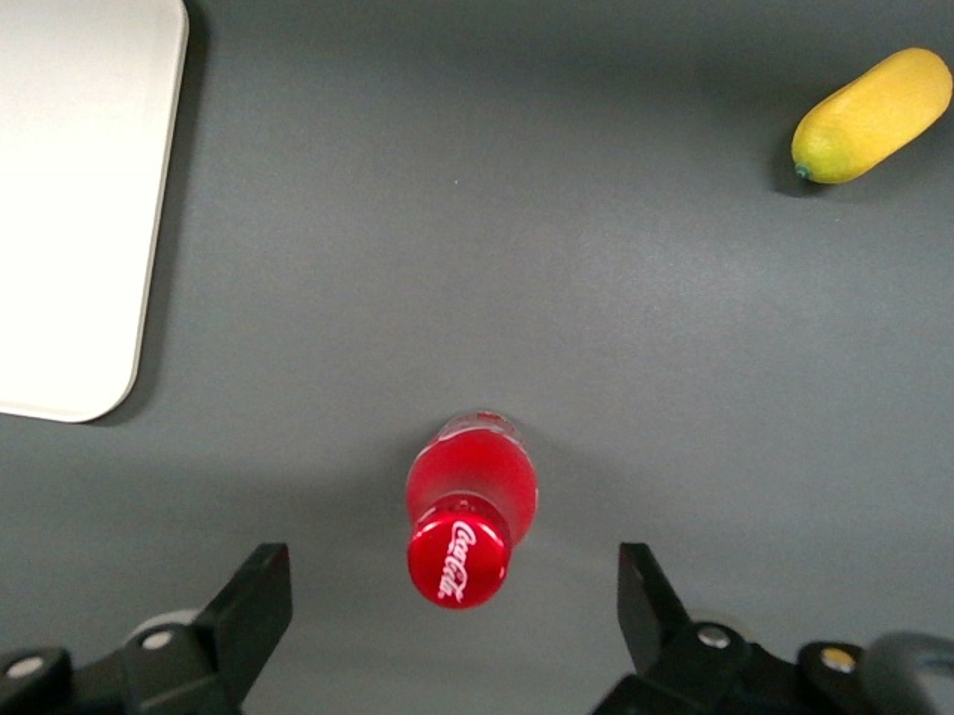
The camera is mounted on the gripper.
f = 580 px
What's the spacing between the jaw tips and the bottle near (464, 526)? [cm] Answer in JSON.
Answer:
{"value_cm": 1.1}
